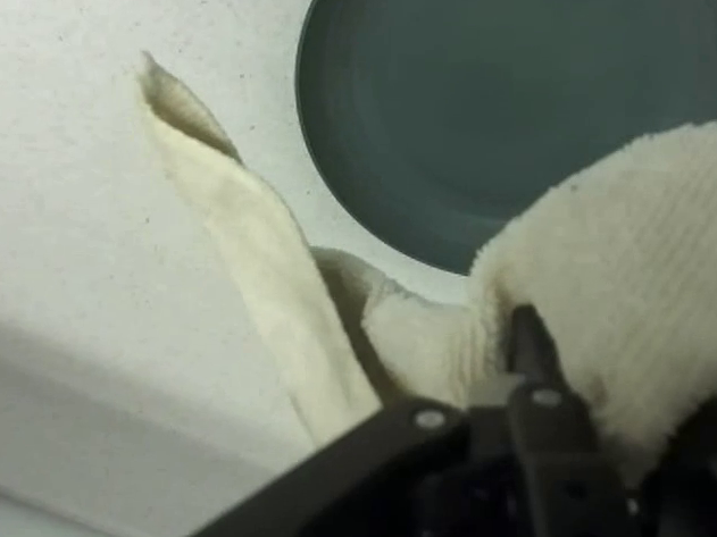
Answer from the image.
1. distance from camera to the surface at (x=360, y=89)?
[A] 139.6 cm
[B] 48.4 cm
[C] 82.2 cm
[B]
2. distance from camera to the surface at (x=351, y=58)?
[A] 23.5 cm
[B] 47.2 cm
[B]
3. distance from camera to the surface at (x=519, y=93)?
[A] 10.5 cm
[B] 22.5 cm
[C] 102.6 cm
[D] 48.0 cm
[D]
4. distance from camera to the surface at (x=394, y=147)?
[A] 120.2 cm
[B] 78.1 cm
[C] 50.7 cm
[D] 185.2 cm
[C]
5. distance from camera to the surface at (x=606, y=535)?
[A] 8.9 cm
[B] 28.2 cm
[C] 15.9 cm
[A]
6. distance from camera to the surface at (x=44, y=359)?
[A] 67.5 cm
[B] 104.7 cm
[A]
